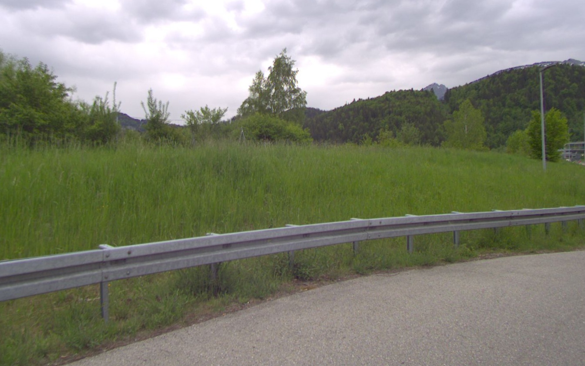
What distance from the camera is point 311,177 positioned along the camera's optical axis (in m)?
10.6

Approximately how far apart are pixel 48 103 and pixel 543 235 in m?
12.8

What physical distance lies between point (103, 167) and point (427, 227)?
586cm

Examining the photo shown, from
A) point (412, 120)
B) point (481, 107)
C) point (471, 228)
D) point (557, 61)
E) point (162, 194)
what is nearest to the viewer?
point (162, 194)

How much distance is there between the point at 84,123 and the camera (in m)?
14.1

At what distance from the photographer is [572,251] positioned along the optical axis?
346 inches

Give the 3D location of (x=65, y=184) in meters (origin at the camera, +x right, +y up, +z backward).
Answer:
(-3.84, -0.03, -6.91)

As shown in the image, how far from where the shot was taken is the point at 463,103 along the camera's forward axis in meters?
63.1

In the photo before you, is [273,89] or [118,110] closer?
[118,110]

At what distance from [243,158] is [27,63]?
660cm

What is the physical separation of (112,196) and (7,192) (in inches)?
65.0

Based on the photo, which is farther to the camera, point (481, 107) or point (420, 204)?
point (481, 107)

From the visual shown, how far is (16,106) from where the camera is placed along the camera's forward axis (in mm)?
11091

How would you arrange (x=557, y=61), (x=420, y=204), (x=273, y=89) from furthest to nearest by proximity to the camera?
(x=273, y=89)
(x=557, y=61)
(x=420, y=204)

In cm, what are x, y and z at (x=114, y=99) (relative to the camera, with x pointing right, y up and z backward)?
(-609, 275, -1410)

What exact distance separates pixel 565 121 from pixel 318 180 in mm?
49301

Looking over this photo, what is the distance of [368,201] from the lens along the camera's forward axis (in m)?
10.7

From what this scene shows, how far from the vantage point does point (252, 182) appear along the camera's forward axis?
971cm

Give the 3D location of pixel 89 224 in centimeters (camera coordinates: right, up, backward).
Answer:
(-300, -60, -610)

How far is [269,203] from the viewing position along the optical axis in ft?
29.9

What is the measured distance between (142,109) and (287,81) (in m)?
30.5

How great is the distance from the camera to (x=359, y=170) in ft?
40.7

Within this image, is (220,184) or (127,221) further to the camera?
(220,184)
